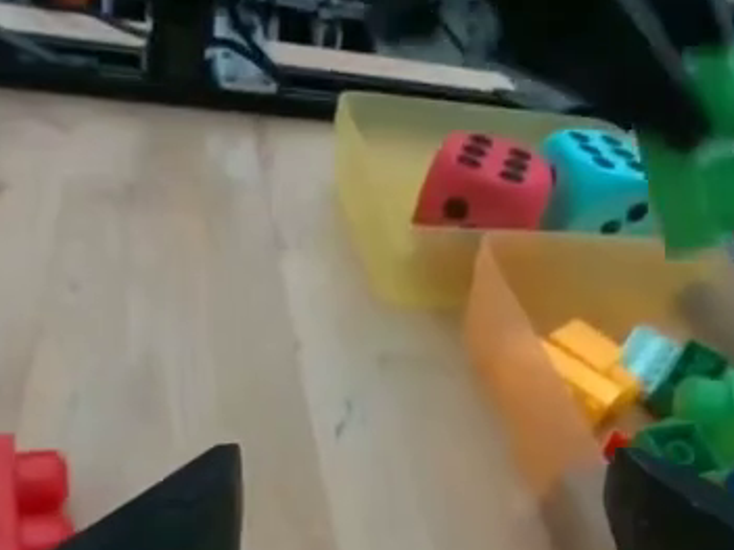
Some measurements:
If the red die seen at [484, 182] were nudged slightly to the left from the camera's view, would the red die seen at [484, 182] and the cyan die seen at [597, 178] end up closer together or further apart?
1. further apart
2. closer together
1
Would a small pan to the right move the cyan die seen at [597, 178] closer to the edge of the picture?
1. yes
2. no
2
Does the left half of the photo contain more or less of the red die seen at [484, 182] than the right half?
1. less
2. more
1
